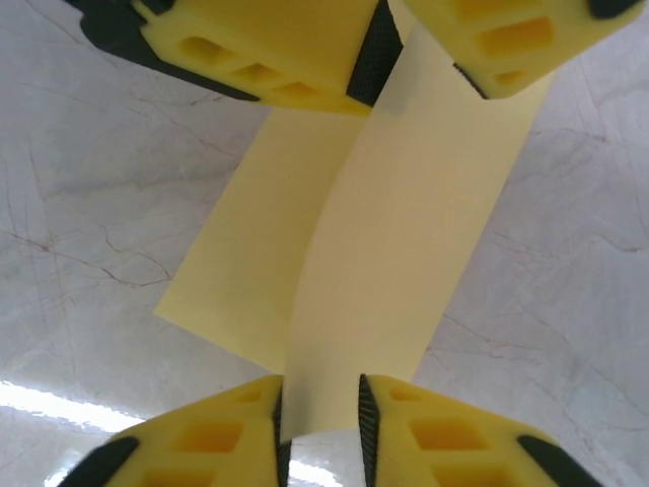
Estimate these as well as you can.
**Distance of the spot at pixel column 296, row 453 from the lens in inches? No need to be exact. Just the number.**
6

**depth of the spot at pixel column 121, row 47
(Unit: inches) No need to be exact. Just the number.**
3

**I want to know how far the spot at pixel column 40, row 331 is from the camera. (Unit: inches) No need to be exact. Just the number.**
5

